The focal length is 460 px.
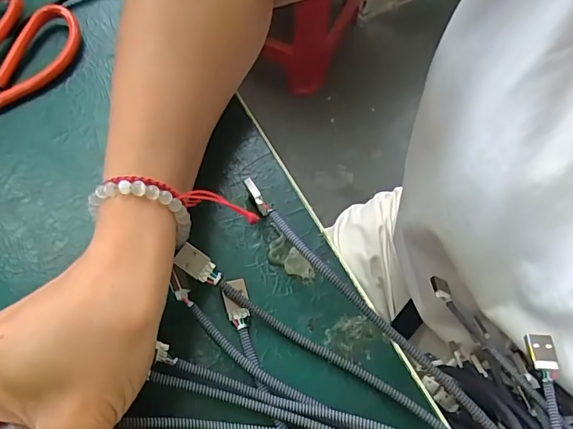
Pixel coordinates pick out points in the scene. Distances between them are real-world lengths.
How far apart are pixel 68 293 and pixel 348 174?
1.03 metres

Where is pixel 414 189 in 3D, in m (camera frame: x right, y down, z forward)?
(0.081, -0.014, 0.311)

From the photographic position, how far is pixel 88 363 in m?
0.15

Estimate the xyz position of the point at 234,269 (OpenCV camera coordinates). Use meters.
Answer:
(-0.026, 0.028, 0.226)

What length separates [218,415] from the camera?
192 millimetres

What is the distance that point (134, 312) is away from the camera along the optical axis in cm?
15.9

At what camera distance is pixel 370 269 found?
1.588 ft

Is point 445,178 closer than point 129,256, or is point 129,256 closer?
point 129,256

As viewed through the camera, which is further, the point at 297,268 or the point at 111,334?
the point at 297,268

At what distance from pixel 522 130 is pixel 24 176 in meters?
0.24

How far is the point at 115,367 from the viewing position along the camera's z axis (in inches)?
5.98

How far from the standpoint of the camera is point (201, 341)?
208 mm

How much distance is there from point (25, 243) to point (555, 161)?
9.89 inches

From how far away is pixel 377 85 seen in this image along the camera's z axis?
122.2 cm

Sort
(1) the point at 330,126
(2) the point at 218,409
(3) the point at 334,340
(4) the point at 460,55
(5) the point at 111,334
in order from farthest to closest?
(1) the point at 330,126 → (4) the point at 460,55 → (3) the point at 334,340 → (2) the point at 218,409 → (5) the point at 111,334

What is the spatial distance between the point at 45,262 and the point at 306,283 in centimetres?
13.2

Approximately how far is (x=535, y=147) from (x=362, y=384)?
0.421ft

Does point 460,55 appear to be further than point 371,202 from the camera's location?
No

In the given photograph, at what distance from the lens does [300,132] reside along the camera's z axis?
1.15m

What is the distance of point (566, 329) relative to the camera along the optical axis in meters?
0.24

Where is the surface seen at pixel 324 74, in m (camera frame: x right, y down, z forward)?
(0.085, -0.332, 1.175)

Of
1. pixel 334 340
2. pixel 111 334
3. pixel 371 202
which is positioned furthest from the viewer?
pixel 371 202

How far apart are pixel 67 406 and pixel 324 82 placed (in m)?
1.15
